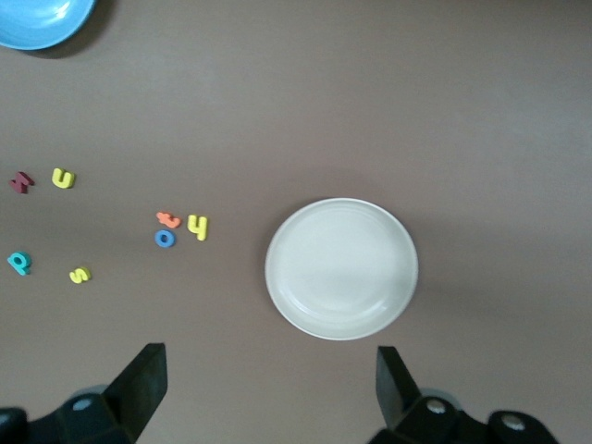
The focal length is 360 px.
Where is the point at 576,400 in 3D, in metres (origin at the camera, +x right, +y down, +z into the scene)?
(0.407, 0.258, 0.519)

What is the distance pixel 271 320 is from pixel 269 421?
0.173 m

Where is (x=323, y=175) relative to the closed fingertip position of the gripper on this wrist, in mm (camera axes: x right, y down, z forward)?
(43, -123, 305)

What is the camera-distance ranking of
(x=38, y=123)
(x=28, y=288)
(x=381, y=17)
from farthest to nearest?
1. (x=28, y=288)
2. (x=38, y=123)
3. (x=381, y=17)

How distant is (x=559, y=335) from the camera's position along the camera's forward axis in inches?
19.69

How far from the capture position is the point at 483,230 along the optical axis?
0.474 m

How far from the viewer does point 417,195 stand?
1.538 ft

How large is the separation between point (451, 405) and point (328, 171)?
382 millimetres

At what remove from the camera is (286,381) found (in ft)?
1.769

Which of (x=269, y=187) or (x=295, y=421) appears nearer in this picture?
(x=269, y=187)

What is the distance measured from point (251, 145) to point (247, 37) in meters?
0.130

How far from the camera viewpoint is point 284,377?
53.8cm

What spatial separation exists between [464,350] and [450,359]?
0.024 meters

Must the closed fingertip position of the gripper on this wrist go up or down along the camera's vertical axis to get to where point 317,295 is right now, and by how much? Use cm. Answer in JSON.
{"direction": "down", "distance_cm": 4.1}

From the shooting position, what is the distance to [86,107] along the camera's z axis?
465 mm

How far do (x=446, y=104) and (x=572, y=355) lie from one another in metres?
0.400

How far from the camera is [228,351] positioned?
533mm

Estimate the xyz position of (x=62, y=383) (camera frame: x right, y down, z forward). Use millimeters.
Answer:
(-373, 253, 560)

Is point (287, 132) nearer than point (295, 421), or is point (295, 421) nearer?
point (287, 132)

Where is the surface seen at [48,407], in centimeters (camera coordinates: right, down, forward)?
(-40.2, 29.6, 57.1)

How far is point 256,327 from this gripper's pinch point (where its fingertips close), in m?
0.374

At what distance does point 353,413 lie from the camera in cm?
54.5

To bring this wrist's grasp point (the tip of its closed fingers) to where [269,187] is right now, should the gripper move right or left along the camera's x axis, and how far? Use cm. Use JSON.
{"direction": "left", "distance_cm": 2.7}

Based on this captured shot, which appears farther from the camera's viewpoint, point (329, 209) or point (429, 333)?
point (429, 333)

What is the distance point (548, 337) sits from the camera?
0.501 meters

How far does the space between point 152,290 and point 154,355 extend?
0.415 metres

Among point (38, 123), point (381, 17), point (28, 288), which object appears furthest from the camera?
point (28, 288)
